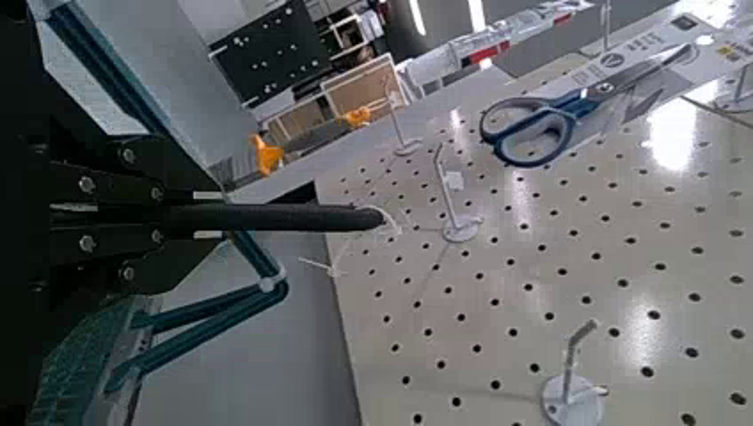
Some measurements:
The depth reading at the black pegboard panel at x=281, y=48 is 4.259 meters.
